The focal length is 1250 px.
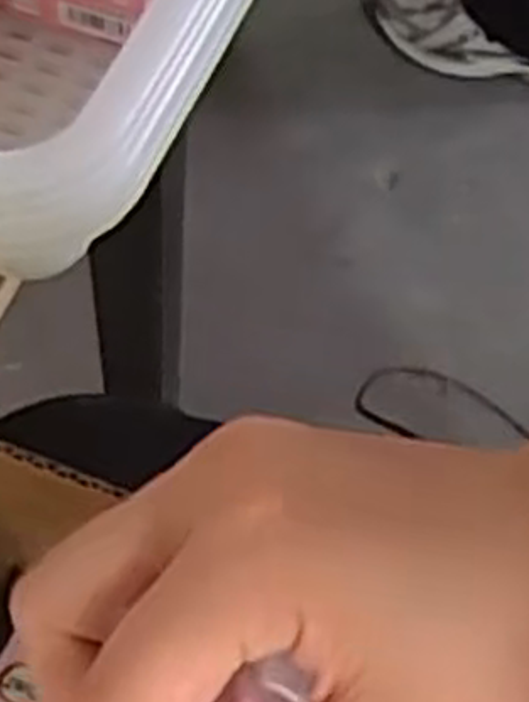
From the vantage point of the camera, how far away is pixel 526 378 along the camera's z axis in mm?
1330

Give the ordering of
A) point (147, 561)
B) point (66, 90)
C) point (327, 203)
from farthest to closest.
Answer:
point (327, 203) → point (66, 90) → point (147, 561)

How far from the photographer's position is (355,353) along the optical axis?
131.1 cm

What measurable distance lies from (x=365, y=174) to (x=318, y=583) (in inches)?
44.78

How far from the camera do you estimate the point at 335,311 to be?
4.339 ft

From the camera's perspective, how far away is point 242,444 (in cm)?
27.0

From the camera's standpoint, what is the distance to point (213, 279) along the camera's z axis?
1299 millimetres

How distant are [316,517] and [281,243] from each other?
109.0cm

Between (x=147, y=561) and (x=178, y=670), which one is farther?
(x=147, y=561)

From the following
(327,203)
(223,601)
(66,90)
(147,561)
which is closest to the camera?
(223,601)

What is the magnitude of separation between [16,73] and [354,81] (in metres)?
1.156

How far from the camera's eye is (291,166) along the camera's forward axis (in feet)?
4.369

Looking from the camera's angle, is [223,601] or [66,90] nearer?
[223,601]

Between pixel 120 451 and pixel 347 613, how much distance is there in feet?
1.496

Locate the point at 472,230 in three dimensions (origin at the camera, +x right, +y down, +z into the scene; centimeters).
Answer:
(22.1, -12.9, 135.1)

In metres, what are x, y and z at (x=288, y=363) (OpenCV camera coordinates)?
(0.024, 0.013, 1.305)

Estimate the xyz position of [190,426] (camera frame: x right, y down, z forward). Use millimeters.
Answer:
(-41, 41, 688)

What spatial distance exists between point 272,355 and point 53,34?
2.763 ft

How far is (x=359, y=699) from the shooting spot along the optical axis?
0.247m

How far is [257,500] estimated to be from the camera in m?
0.244

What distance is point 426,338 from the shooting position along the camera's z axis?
4.380ft

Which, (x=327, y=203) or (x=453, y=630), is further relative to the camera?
(x=327, y=203)

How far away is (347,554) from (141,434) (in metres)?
0.452
